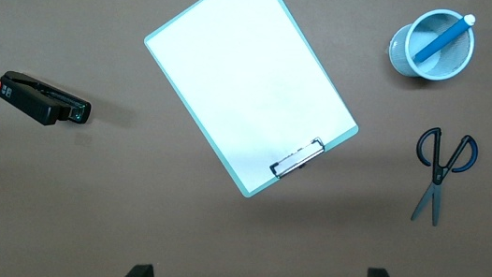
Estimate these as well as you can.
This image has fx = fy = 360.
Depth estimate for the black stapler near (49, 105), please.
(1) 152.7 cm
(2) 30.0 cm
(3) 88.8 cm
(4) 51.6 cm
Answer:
4
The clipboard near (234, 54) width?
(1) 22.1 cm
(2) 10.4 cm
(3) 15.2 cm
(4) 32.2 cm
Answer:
1
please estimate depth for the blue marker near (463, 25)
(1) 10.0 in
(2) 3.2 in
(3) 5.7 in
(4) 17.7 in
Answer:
4
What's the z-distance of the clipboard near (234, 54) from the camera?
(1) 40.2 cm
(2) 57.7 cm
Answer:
2
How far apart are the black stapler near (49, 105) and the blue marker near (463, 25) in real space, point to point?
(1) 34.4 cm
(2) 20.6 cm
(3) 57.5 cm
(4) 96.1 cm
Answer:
3
